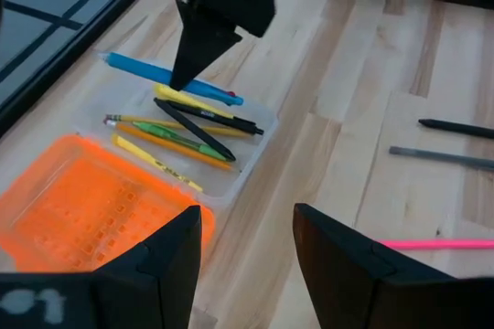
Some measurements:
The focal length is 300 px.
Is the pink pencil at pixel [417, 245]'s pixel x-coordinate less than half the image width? no
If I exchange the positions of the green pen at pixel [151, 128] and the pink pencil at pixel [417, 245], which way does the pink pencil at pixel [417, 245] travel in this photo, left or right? left
